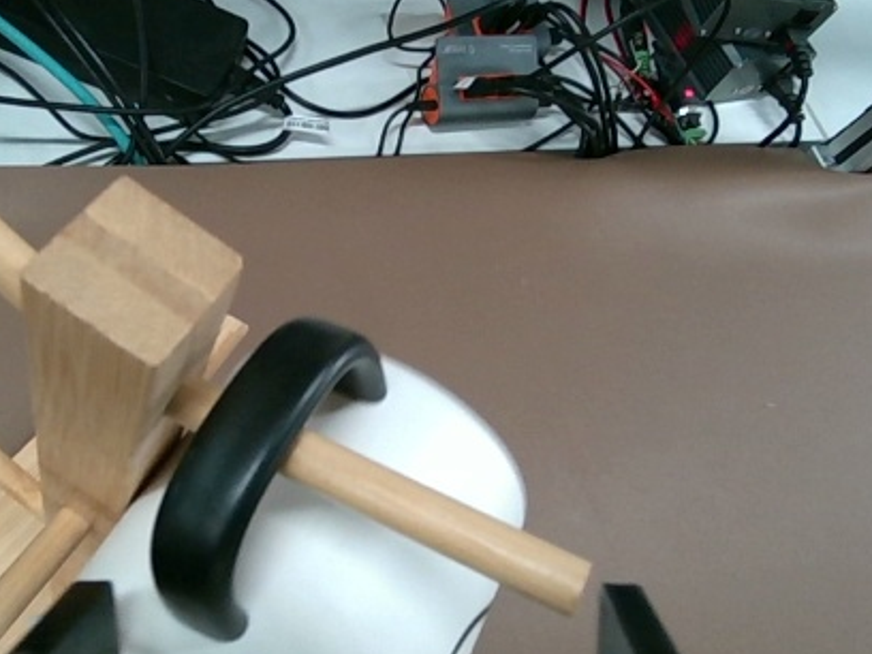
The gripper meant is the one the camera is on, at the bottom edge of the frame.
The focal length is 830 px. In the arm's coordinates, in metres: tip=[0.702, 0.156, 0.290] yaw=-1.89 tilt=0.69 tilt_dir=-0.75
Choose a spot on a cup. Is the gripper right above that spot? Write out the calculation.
Cup: at (330, 620)
Spot straight below the gripper: (358, 630)
Offset right in the picture ≈ -0.007 m
Offset up in the picture ≈ 0.001 m
Picture right, in the arm's axes = (cos(yaw), sin(yaw)) = (cos(-1.89), sin(-1.89)) = (-0.314, -0.949)
Picture up, in the arm's axes = (-sin(yaw), cos(yaw)) = (0.949, -0.314)
Move = offset right × picture right + offset up × picture up = -0.007 × (-0.314, -0.949) + 0.001 × (0.949, -0.314) = (0.003, 0.006) m
Goal = tip + move = (0.702, 0.156) + (0.003, 0.006) = (0.705, 0.162) m
Length of the move = √(0.003² + 0.006²) = 0.007 m
Lined up (within 0.02 m)? 0.007 < 0.02, so yes
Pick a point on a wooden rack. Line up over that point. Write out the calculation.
Wooden rack: at (114, 362)
Spot straight below the gripper: (358, 630)
Offset right in the picture ≈ -0.052 m
Offset up in the picture ≈ 0.030 m
Picture right, in the arm's axes = (cos(yaw), sin(yaw)) = (cos(-1.89), sin(-1.89)) = (-0.314, -0.949)
Picture up, in the arm's axes = (-sin(yaw), cos(yaw)) = (0.949, -0.314)
Move = offset right × picture right + offset up × picture up = -0.052 × (-0.314, -0.949) + 0.030 × (0.949, -0.314) = (0.045, 0.040) m
Goal = tip + move = (0.702, 0.156) + (0.045, 0.040) = (0.747, 0.196) m
Length of the move = √(0.045² + 0.040²) = 0.060 m
Lined up before the move (within 0.02 m)? 0.060 ≥ 0.02, so no
